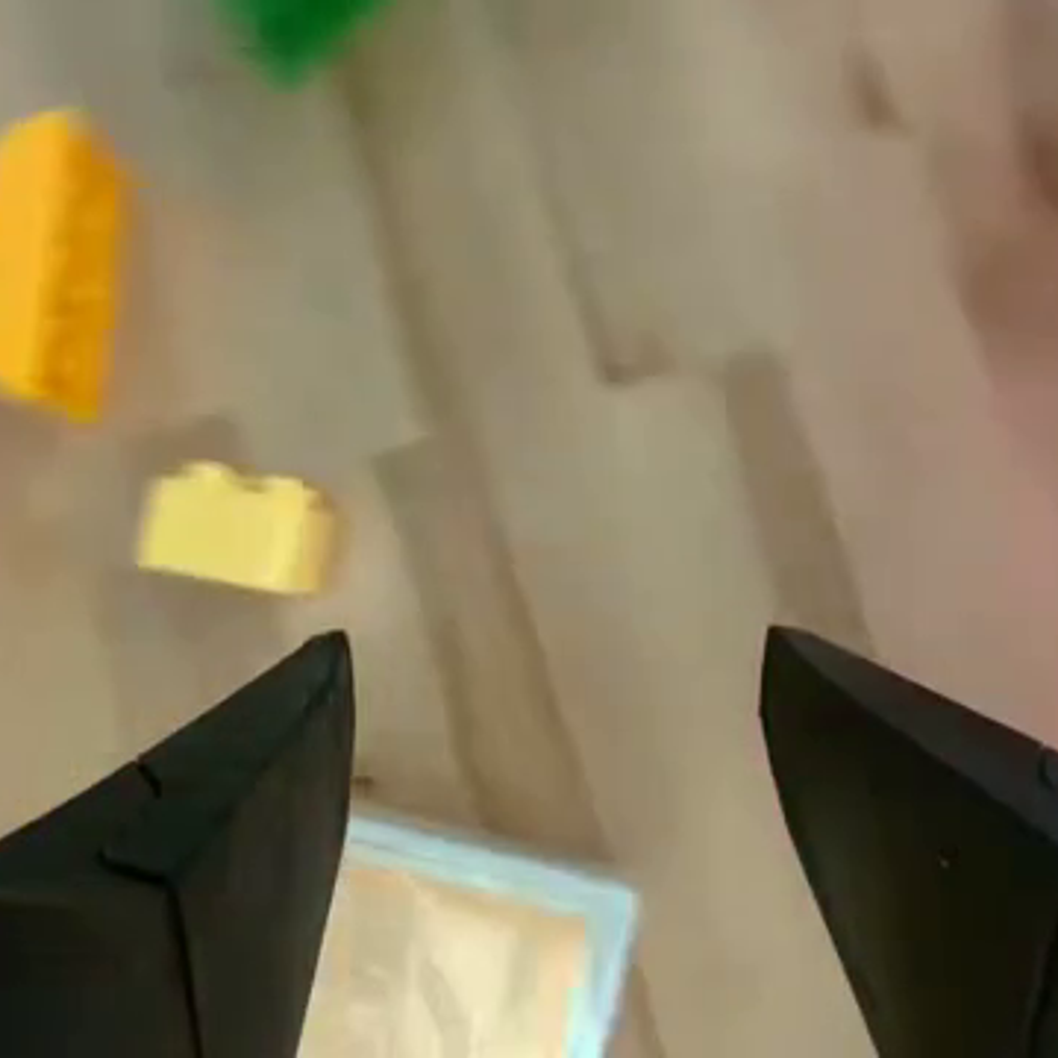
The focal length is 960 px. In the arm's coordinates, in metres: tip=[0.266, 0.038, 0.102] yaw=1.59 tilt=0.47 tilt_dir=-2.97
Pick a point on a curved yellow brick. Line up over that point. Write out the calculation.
Curved yellow brick: pixel (42, 224)
Where the gripper would land: (572, 656)
Offset right in the picture ~ -0.112 m
Offset up in the picture ~ 0.091 m
Picture right, in the arm's axes = (cos(yaw), sin(yaw)) = (cos(1.59), sin(1.59)) = (-0.019, 1.000)
Picture up, in the arm's axes = (-sin(yaw), cos(yaw)) = (-1.000, -0.019)
Move = offset right * picture right + offset up * picture up = -0.112 * (-0.019, 1.000) + 0.091 * (-1.000, -0.019) = (-0.089, -0.114) m
New position = tip + move = (0.266, 0.038) + (-0.089, -0.114) = (0.177, -0.076) m
Length of the move = sqrt((-0.089)**2 + (-0.114)**2) = 0.145 m
Lined up before moving (within 0.02 m)? 0.145 >= 0.02, so no
